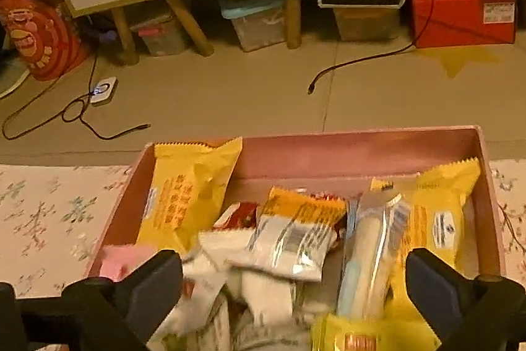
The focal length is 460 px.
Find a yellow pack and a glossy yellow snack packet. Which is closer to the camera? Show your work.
Yellow pack: pixel (384, 350), depth ≈ 18.7 cm
Glossy yellow snack packet: pixel (192, 174), depth ≈ 30.5 cm
Compare the depths: 18.7 < 30.5
Answer: yellow pack
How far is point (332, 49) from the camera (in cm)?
104.4
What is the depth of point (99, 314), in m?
0.078
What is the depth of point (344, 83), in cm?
95.4
